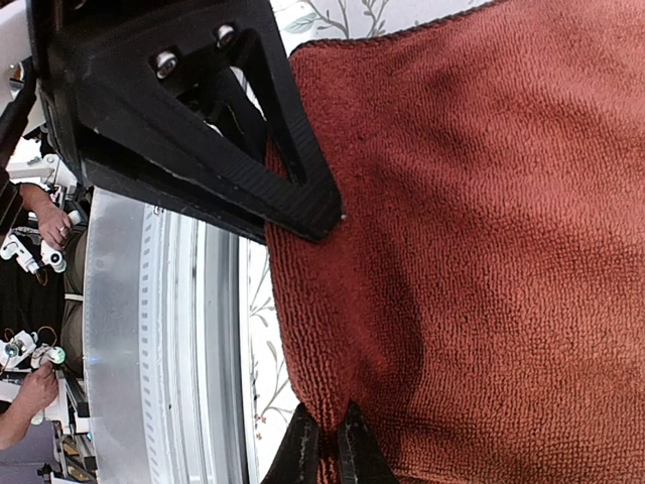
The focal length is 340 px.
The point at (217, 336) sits 19.5 cm from the camera.
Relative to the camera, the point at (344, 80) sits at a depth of 11.9 cm.
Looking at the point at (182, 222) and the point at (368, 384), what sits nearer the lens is the point at (368, 384).
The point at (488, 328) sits 7.8 cm from the camera.
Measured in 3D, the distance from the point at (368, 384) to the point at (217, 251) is 14.3 cm.
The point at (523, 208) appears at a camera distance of 7.5 cm.
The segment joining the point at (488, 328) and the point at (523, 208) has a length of 3.1 cm.
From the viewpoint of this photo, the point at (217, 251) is 20.6 cm away.
